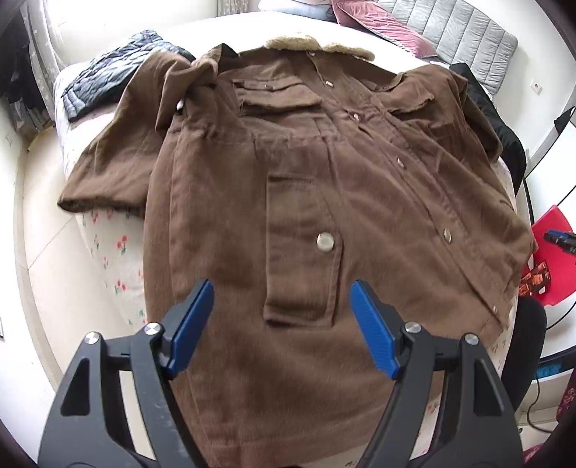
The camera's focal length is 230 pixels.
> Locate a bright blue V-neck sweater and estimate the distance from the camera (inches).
I don't see any bright blue V-neck sweater in this image.
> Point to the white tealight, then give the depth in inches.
I can't see the white tealight here.
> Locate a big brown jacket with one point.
(x=290, y=177)
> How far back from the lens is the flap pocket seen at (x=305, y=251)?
It's 6.8 inches away.
